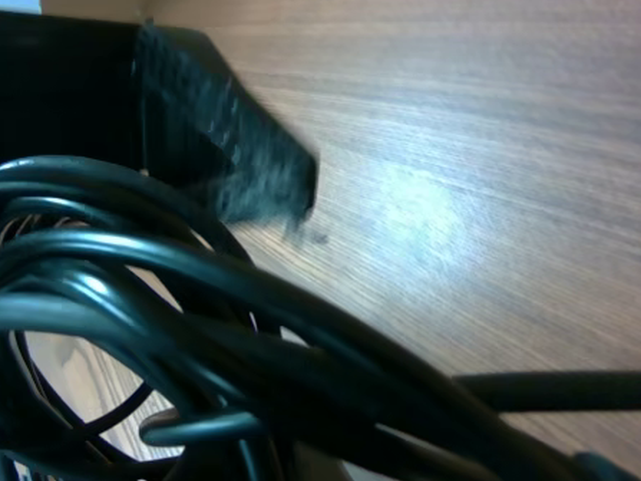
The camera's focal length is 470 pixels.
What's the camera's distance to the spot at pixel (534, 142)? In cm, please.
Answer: 27.9 centimetres
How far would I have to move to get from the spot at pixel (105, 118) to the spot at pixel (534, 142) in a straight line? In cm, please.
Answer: 23.4 centimetres
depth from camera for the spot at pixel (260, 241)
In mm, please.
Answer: 390 millimetres
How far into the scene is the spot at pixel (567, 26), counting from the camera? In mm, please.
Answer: 289 millimetres
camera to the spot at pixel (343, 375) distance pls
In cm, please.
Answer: 6.8 centimetres
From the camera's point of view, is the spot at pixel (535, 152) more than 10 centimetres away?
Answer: yes
